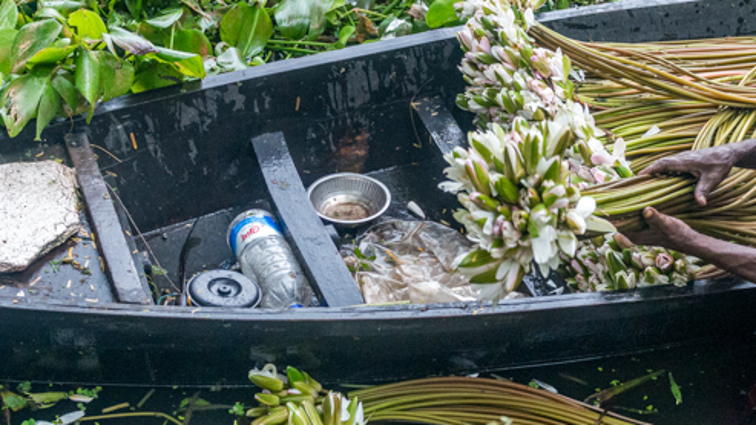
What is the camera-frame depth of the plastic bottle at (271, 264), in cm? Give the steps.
Edge pixels: (242, 211), (289, 306)
Physical size parallel to the image plane ≈ 25.1 cm
Size in pixels = √((289 − 242)² + (306 − 211)²) = 106 px
Focal length ≈ 1200 px
Distance from the camera = focal length × physical size ÷ size in pixels = 1200 × 25.1 ÷ 106 = 284.2 cm
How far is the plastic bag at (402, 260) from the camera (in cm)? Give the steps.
Edge pixels: (343, 251), (469, 250)
Physical size parallel to the image plane ≈ 32.0 cm
Size in pixels = √((469 − 343)² + (251 − 250)²) = 126 px
Distance from the camera = focal length × physical size ÷ size in pixels = 1200 × 32.0 ÷ 126 = 304.8 cm
